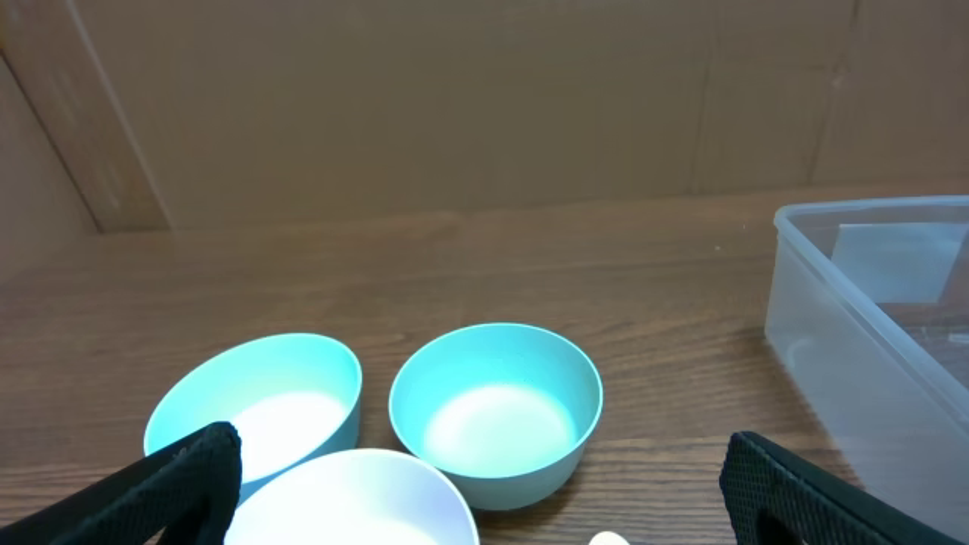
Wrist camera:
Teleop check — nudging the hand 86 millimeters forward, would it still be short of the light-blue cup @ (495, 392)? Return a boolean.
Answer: True
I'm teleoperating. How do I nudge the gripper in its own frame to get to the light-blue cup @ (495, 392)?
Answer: Right 6 millimeters, then down 146 millimeters, then forward 192 millimeters
